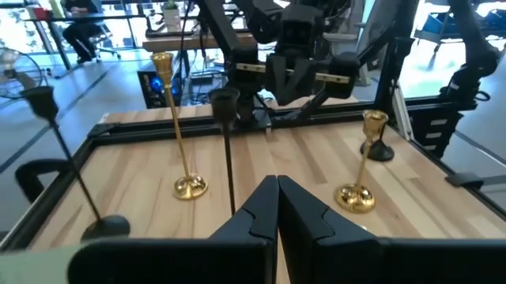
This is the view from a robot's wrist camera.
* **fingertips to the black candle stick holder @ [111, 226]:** 39.7 centimeters
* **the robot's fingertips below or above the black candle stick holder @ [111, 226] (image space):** above
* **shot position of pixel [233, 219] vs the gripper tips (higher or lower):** lower
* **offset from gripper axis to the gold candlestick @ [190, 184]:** left: 13.2 centimeters; down: 18.3 centimeters
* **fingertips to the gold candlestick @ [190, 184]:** 40.3 centimeters
